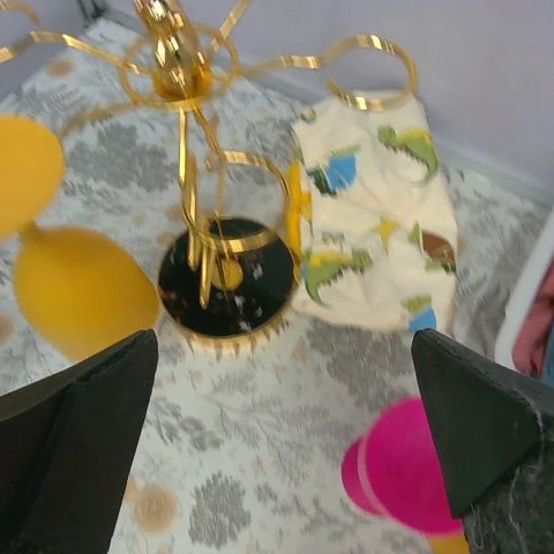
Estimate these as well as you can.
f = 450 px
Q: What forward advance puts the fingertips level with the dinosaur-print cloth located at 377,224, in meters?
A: approximately 0.29 m
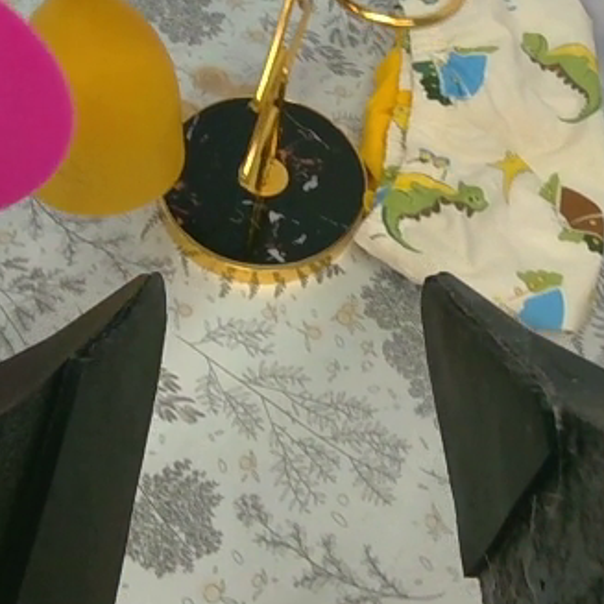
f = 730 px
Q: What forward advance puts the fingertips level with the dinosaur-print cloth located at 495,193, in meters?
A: approximately 0.25 m
